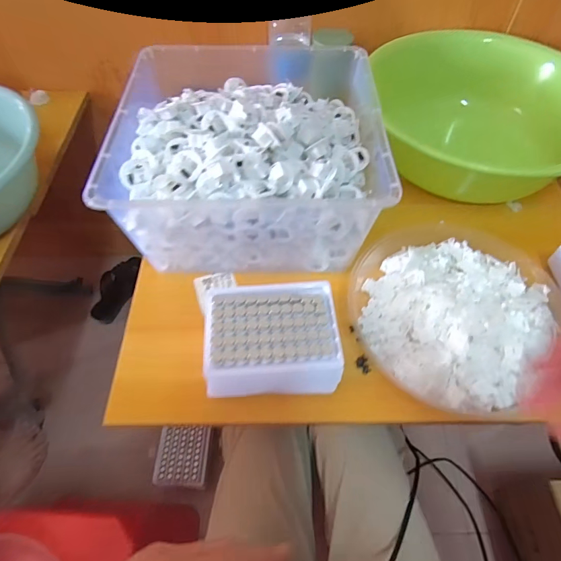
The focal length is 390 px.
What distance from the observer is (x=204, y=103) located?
462mm

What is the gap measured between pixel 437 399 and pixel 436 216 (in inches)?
10.49

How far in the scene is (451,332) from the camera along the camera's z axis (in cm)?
40.4

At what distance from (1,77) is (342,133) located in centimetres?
66.1

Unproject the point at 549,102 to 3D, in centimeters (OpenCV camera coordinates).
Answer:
(38.9, -25.7, 56.4)

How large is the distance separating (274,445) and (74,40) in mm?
752

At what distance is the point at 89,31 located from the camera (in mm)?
690

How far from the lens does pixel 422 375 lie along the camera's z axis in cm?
39.1

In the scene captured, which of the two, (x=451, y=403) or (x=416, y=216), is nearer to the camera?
(x=451, y=403)

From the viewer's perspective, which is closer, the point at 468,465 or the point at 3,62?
the point at 3,62

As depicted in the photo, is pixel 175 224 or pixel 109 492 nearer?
pixel 175 224

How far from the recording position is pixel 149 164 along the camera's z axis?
43.7cm

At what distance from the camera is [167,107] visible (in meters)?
0.462

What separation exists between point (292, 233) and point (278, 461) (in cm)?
25.6

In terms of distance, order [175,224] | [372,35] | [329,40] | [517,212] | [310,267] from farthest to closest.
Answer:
[372,35] > [329,40] > [517,212] > [310,267] > [175,224]

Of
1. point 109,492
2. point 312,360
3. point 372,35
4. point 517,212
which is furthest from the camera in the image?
point 109,492

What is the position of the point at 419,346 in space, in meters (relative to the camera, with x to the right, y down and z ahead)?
(0.145, 0.069, 0.409)

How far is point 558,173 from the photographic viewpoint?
1.636 ft

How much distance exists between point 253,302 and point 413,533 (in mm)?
289

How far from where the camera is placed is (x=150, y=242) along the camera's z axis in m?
0.443

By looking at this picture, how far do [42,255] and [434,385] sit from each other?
1.027 meters

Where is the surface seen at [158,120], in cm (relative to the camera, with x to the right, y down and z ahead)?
(-14.5, -19.0, 46.5)

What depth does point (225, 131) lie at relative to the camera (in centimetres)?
44.9
